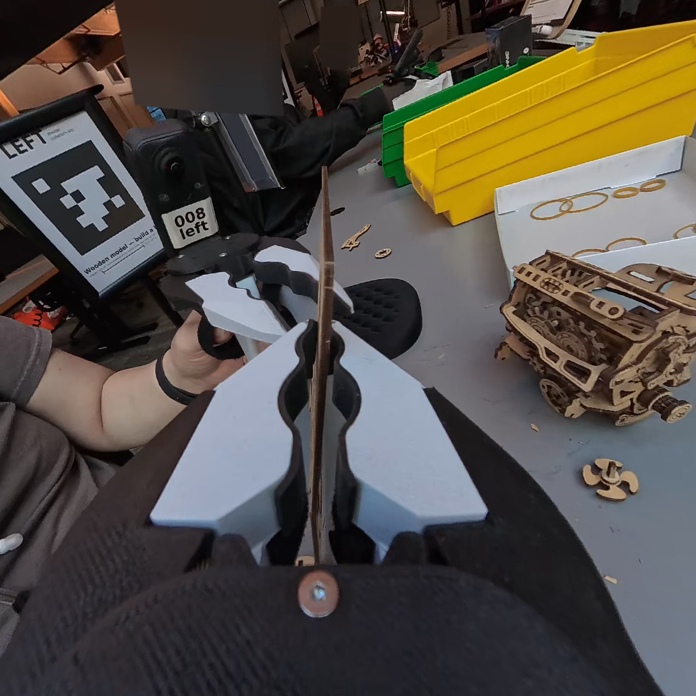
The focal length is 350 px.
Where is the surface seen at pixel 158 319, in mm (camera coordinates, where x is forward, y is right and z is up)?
(2646, -1496, 221)

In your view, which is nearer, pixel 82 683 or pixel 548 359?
pixel 82 683

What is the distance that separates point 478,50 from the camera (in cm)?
144.2

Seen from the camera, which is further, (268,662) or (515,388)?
(515,388)

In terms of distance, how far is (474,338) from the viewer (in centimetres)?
30.1

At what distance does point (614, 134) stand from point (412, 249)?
24.2 cm

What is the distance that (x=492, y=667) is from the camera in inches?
1.74

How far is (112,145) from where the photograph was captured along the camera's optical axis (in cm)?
64.5

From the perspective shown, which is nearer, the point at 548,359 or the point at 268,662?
the point at 268,662

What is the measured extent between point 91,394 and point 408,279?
390 mm

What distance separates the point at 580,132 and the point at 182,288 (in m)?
0.452

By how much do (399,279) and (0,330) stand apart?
420 millimetres

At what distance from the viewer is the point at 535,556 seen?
6.0 centimetres

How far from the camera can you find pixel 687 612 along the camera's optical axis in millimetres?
146

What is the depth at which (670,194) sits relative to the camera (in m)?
0.355

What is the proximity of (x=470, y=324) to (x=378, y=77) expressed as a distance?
2.685 metres

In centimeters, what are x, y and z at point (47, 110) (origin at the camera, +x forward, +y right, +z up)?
(56.3, -51.2, 40.3)

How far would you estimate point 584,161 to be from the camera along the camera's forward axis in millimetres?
426

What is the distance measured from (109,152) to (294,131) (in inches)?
16.89

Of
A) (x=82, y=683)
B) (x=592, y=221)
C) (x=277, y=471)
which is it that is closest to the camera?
(x=82, y=683)

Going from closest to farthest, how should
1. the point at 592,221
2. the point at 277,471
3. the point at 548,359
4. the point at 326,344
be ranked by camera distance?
the point at 277,471 < the point at 326,344 < the point at 548,359 < the point at 592,221

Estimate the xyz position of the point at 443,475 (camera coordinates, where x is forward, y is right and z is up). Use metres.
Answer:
(0.073, 0.019, -0.026)

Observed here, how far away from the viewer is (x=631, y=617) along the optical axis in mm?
150
